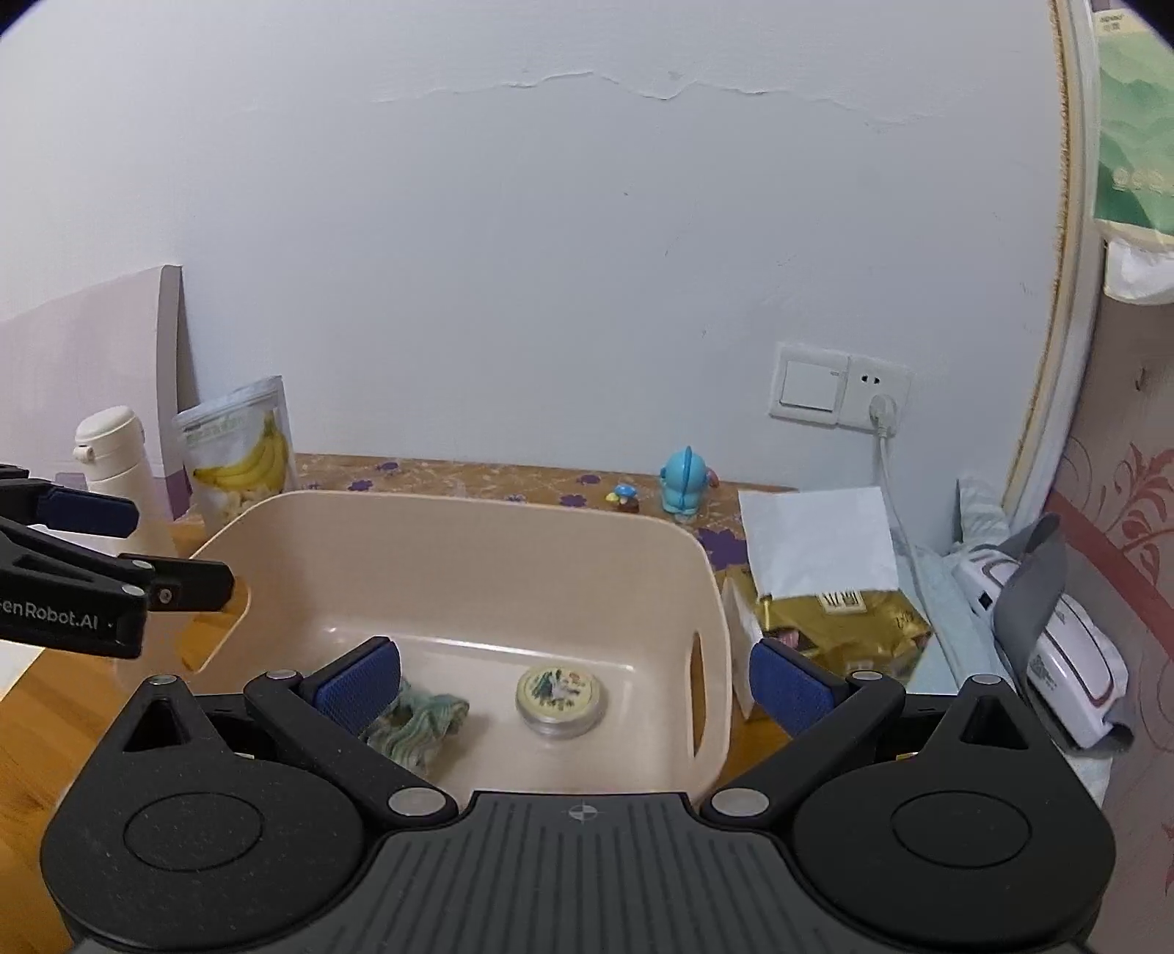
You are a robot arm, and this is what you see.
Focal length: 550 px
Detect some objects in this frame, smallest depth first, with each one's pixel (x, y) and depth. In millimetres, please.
green cloth: [411, 732]; 297 mm
gold snack bag: [846, 632]; 324 mm
round tin: [556, 699]; 326 mm
beige plastic bin: [472, 595]; 374 mm
banana snack bag: [236, 447]; 457 mm
blue toy figurine: [684, 479]; 555 mm
small colorful toy: [624, 496]; 571 mm
white wall socket: [867, 378]; 574 mm
white power plug: [883, 408]; 585 mm

